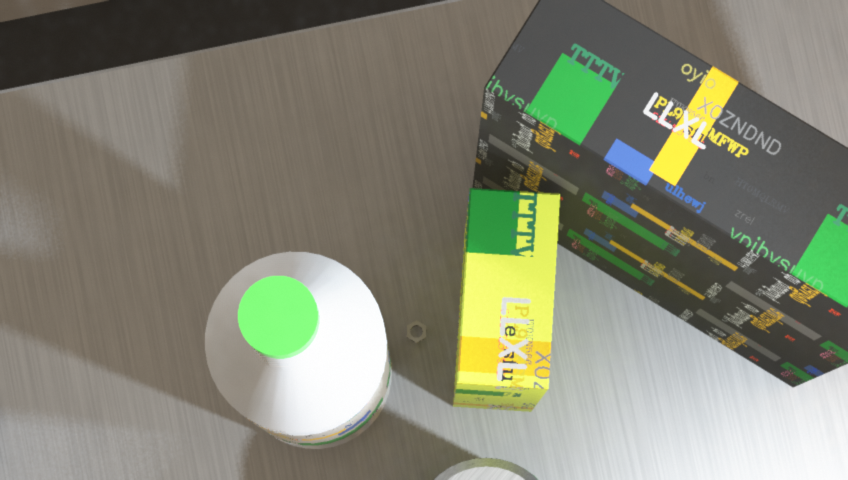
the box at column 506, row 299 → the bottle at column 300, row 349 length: 14.7 cm
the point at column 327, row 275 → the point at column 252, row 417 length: 6.8 cm
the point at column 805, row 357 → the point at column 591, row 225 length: 11.3 cm
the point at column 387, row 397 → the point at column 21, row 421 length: 18.2 cm
